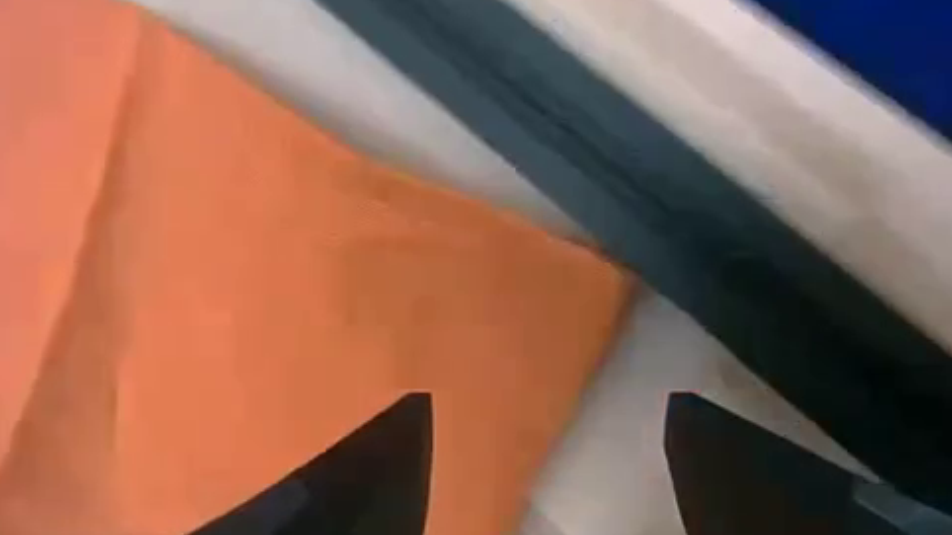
The along-axis distance from the fingertips to the orange napkin at (160, 285) works out to 0.055 meters.
For the fingers to line up with the orange napkin at (160, 285), the hand should shift 0.092 meters to the left.
The TCP, moving up or down in the tool frame to center on the orange napkin at (160, 285), needs to go 0.004 meters up.
